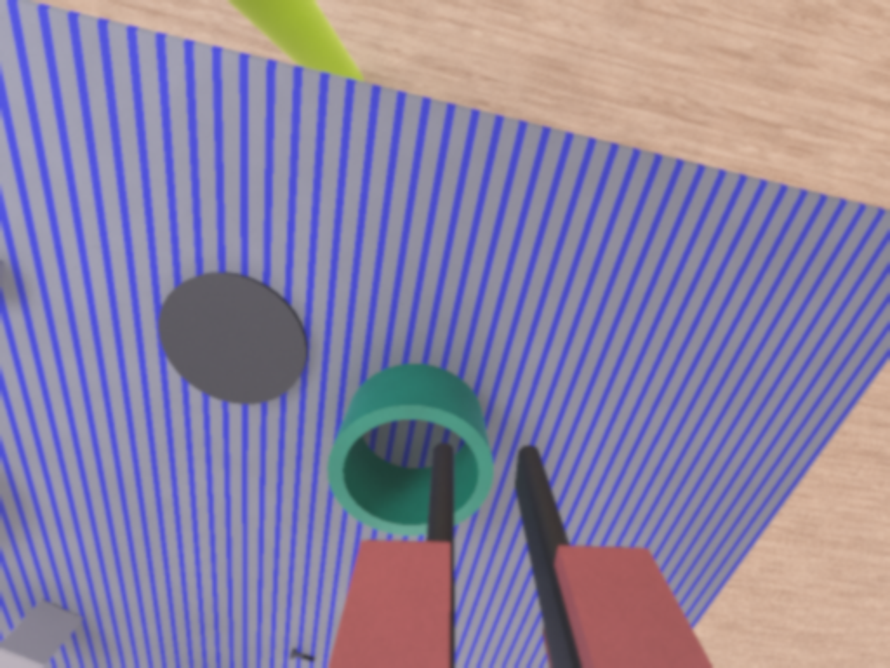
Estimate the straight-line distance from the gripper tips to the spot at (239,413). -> 0.205 metres
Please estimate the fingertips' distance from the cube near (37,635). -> 0.435 metres
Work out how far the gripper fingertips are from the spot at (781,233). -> 0.230 metres
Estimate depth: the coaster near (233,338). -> 0.215 metres
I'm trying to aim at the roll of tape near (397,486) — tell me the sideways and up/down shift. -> Left 0.045 metres / down 0.115 metres
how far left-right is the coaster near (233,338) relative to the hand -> Left 0.139 metres
